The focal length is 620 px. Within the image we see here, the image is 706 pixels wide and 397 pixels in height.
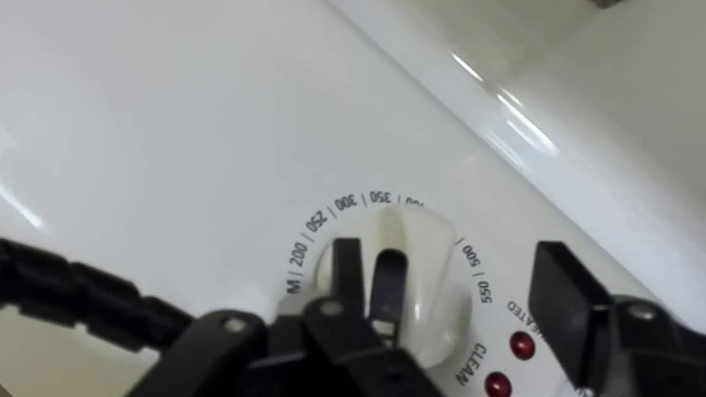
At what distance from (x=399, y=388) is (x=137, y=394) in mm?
41

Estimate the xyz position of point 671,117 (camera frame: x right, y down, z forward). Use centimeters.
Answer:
(16.9, -4.3, 33.6)

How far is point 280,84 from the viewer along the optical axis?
0.708ft

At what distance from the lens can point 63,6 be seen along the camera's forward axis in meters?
0.199

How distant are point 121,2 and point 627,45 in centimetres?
25.2

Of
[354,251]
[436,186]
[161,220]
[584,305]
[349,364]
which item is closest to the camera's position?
[349,364]

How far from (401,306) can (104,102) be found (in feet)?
0.360

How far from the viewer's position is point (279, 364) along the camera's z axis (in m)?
0.114

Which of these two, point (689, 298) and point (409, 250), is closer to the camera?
point (409, 250)

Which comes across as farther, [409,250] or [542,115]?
[542,115]

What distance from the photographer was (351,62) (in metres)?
0.232

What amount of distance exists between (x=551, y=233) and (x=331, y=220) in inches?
3.41

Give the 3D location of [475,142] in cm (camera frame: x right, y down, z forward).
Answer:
(4.6, -2.1, 23.9)

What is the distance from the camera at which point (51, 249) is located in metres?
0.166

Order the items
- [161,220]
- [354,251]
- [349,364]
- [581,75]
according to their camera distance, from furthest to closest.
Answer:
[581,75]
[161,220]
[354,251]
[349,364]

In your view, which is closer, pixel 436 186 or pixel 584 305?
pixel 584 305

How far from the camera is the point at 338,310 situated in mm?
124

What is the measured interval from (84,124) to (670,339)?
0.162 meters

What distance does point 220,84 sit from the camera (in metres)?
0.207

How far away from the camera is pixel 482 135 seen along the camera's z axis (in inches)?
14.08

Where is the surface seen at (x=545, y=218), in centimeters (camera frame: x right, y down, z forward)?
(7.2, 0.8, 23.4)

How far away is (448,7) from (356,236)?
20.7 cm

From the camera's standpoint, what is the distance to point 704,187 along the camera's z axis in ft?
1.128
